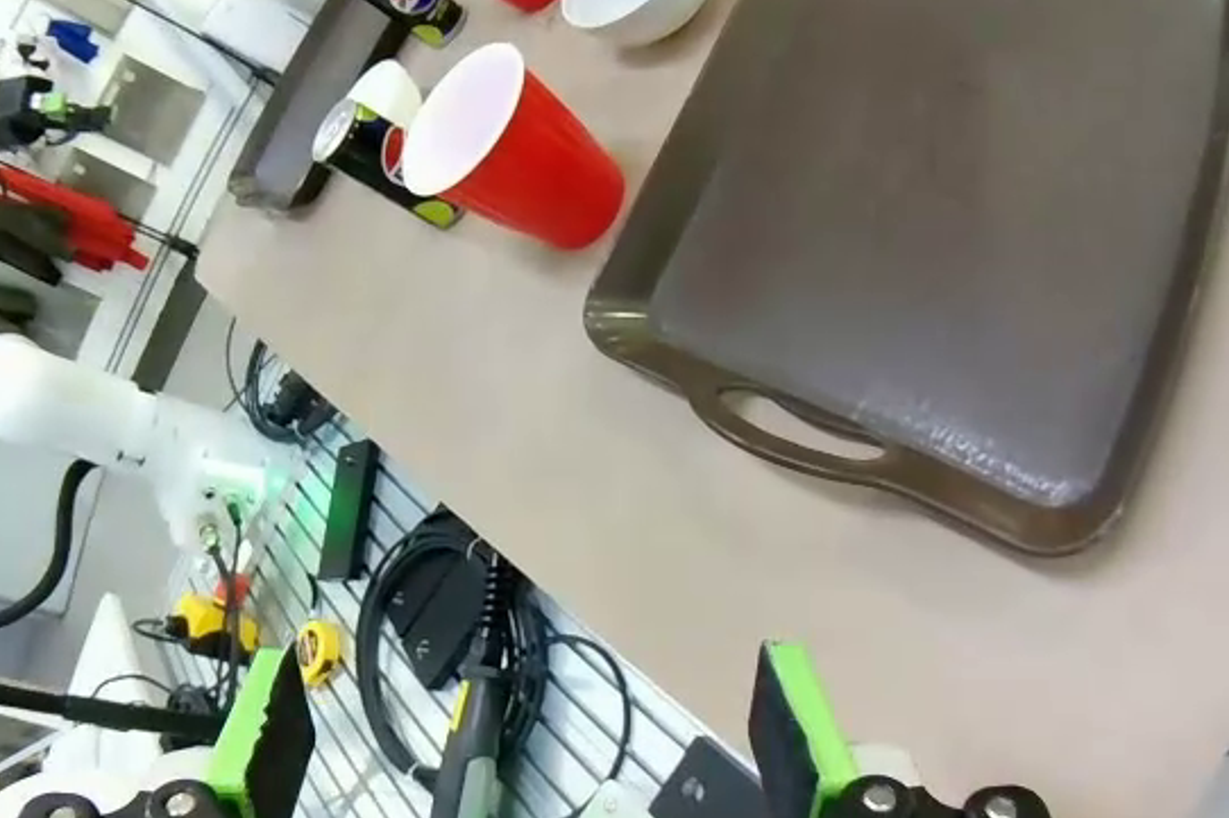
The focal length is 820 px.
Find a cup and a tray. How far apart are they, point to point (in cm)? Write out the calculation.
Cup: pixel (495, 143), depth ~ 39.9 cm
Tray: pixel (924, 218), depth ~ 32.2 cm
Difference across the image ~ 19.6 cm
Depth difference = 39.9 - 32.2 = 7.7 cm
Straight-line distance = sqrt(difference across the image**2 + depth difference**2) = sqrt(19.6**2 + 7.7**2) = 21.1 cm
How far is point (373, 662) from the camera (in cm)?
73.5
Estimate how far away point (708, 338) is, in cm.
39.4
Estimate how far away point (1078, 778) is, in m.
0.214
